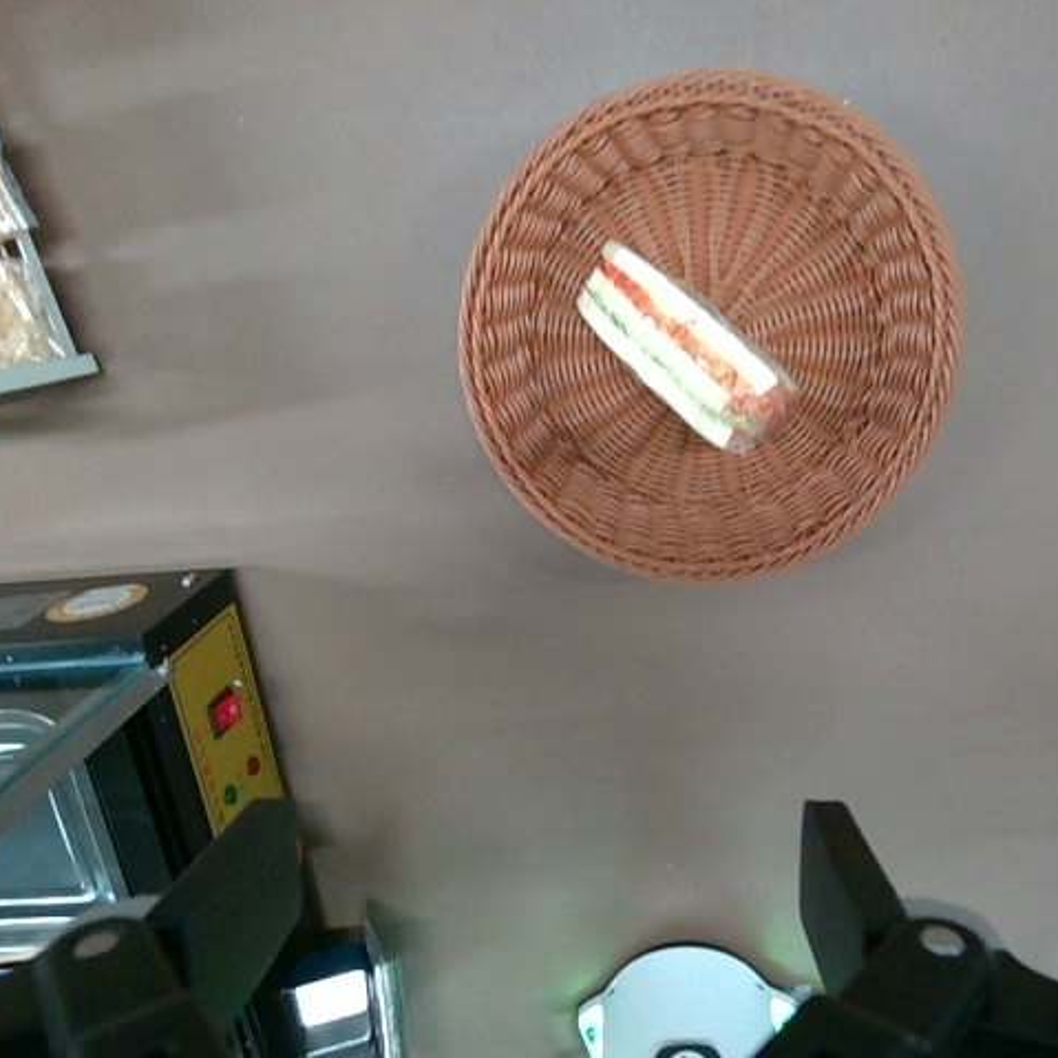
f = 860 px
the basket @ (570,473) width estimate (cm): 29
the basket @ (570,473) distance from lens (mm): 563
